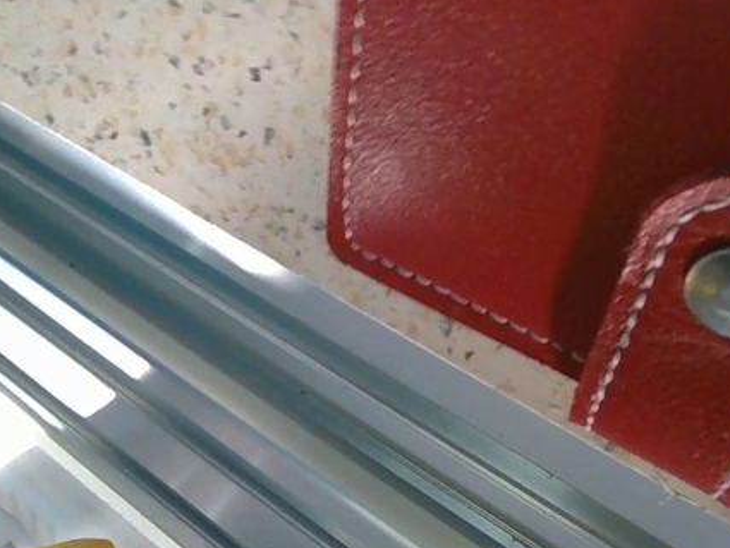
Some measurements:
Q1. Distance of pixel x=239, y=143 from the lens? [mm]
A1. roughly 125 mm

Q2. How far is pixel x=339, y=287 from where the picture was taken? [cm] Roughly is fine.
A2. roughly 12 cm

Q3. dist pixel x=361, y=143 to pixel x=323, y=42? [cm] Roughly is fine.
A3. roughly 2 cm

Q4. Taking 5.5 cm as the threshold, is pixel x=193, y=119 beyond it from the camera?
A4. yep

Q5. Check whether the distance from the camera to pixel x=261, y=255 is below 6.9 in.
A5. yep

